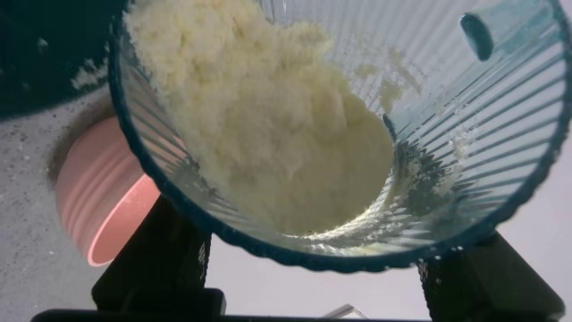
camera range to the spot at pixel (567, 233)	50.4 cm
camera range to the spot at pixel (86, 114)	21.6 cm
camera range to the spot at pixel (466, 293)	7.5 cm
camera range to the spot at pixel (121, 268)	7.1 cm
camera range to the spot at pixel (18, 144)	18.3 cm
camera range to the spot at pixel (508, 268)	7.3 cm
